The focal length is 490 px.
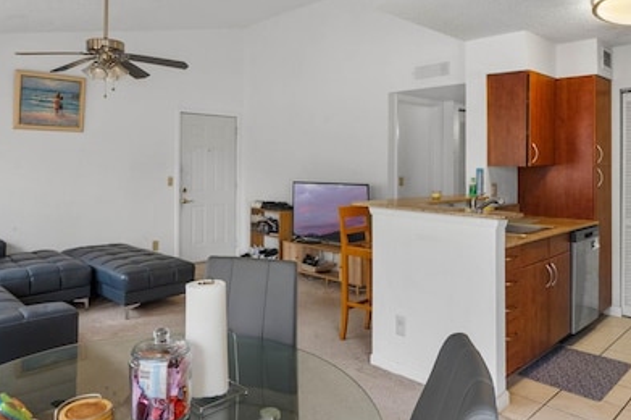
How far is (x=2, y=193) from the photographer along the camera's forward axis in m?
4.70

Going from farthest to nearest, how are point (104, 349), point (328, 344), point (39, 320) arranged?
point (328, 344), point (39, 320), point (104, 349)

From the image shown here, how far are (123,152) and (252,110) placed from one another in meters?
1.81

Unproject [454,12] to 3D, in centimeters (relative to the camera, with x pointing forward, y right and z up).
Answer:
(308, 89, 128)

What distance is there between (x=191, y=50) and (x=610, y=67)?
176 inches

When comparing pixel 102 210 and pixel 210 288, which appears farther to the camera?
pixel 102 210

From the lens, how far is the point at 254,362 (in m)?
1.90

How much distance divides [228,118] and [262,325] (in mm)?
4720

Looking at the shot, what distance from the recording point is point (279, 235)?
573 centimetres

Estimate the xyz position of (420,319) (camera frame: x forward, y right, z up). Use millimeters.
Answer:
(3036, 613, -636)

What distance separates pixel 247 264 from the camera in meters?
2.18

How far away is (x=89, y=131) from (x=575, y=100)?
4.78 meters

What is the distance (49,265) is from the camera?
4.02 metres

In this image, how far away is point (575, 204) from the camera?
404 centimetres

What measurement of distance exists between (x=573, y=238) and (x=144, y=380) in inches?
127

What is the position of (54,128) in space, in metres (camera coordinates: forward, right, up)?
(4.95, -2.82, 0.88)

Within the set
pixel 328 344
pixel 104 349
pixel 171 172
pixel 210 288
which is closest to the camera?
pixel 210 288

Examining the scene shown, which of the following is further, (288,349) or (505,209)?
(505,209)

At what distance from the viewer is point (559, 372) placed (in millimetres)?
3255

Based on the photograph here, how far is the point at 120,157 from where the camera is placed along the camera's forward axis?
549 cm

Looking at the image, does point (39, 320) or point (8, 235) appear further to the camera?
point (8, 235)

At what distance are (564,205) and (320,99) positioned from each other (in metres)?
2.82

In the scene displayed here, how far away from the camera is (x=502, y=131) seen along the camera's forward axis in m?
3.69
